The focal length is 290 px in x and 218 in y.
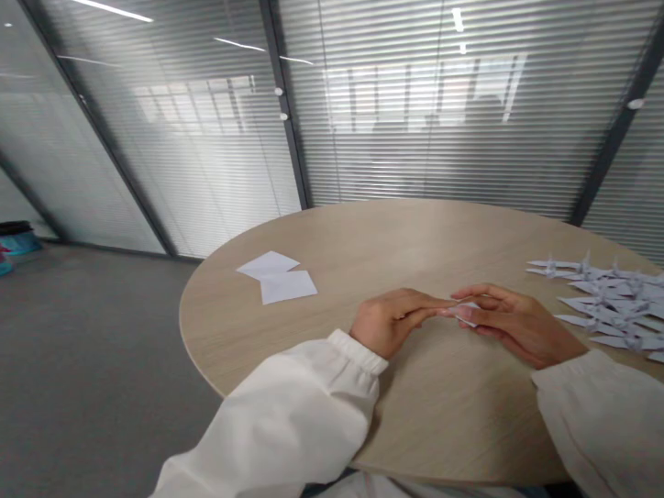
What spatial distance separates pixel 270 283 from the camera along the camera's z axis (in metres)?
0.52

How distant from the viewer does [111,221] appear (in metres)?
2.17

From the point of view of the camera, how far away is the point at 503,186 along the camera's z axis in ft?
5.86

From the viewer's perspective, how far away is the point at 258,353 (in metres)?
0.38

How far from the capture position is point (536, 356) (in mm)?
265

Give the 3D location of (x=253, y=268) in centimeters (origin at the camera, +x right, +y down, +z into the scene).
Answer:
(-14.4, 4.8, 56.9)

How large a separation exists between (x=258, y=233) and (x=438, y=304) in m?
0.52

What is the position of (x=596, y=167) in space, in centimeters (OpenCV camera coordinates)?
(86.0, -35.4, 85.9)

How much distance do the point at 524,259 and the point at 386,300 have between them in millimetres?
391

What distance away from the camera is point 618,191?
2.855 feet

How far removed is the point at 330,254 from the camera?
606mm

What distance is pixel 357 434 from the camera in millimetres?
245

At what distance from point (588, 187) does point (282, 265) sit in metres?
1.07

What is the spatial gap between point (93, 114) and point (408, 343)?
2065mm

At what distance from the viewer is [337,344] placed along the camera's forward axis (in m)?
0.29

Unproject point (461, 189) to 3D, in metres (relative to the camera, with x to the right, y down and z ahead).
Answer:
(0.803, -0.489, 1.723)

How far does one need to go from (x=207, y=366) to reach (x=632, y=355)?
1.617ft
